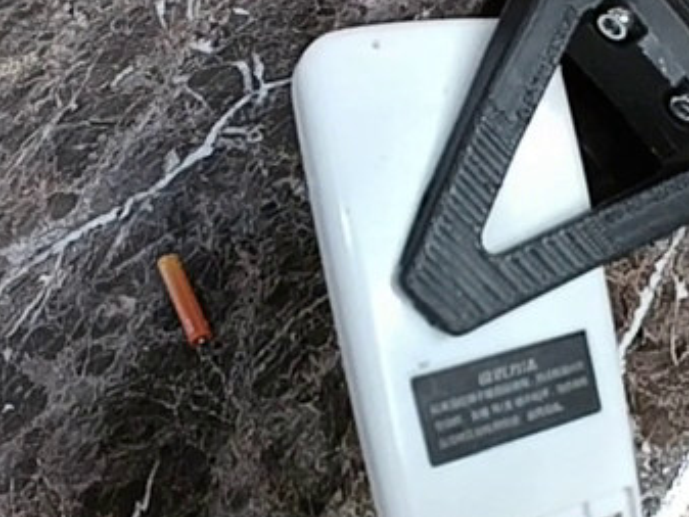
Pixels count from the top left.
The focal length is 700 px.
### I'd like the distance from the camera to the point at (x=653, y=66). (in inches) Number only.
4.6

### For this image, is the remote control @ (x=395, y=197) less than 12 inches away from the camera? (yes/no)
yes

### Is the gap between the camera and the point at (x=661, y=127) smaller than 7 inches? (yes/no)
yes

### How far is the orange battery from me, looking through this camera (inches)? Number only.
11.8

